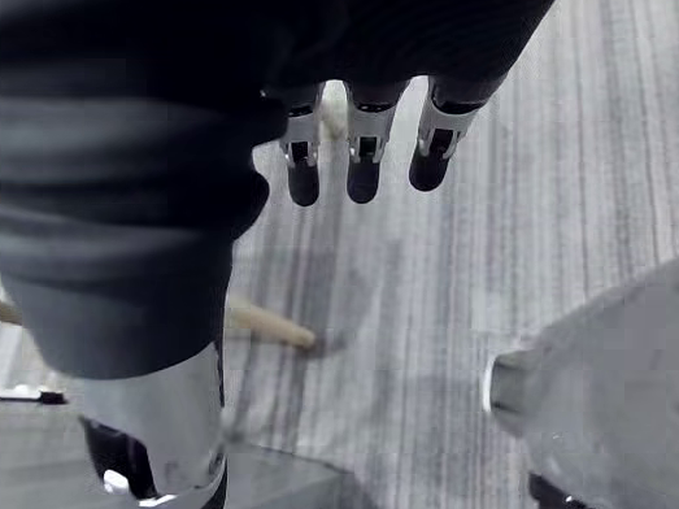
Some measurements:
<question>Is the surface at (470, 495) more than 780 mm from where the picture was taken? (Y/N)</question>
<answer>N</answer>
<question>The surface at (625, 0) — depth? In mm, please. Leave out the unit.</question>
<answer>566</answer>
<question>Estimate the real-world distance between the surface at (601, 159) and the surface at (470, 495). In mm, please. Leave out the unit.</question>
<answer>427</answer>
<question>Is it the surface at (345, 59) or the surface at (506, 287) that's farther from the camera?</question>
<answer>surface at (506, 287)</answer>
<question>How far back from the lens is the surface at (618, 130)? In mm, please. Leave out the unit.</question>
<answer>505</answer>
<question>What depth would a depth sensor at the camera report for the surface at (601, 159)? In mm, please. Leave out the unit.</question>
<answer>501</answer>
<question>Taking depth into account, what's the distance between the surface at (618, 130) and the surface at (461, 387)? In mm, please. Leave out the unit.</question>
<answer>370</answer>
